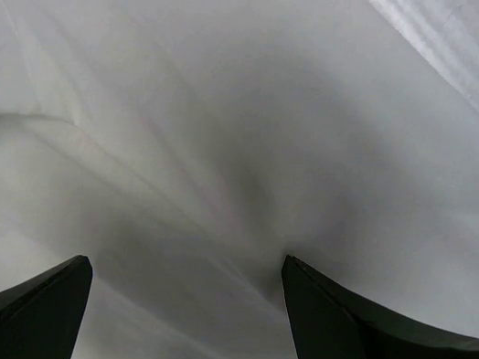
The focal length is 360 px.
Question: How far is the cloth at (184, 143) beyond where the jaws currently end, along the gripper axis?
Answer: Roughly 1.3 inches.

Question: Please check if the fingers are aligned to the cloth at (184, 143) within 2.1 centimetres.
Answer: no

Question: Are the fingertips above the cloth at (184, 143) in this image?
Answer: No.

